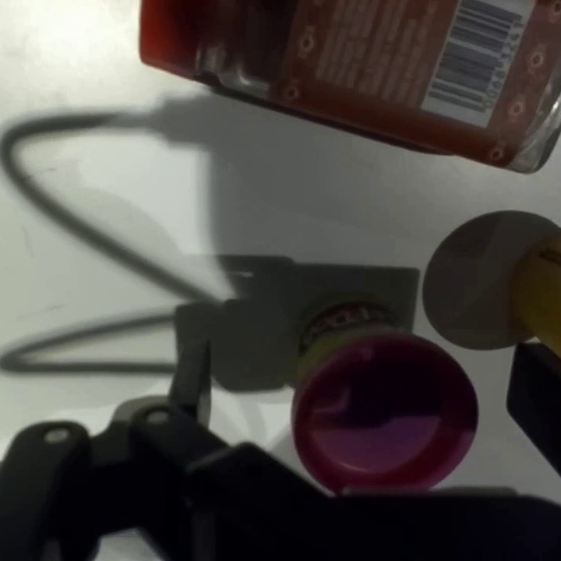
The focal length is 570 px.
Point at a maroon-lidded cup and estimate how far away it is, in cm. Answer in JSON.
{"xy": [387, 413], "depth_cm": 16.7}
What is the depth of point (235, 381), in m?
0.214
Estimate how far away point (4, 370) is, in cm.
20.8
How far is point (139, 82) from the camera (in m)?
0.173
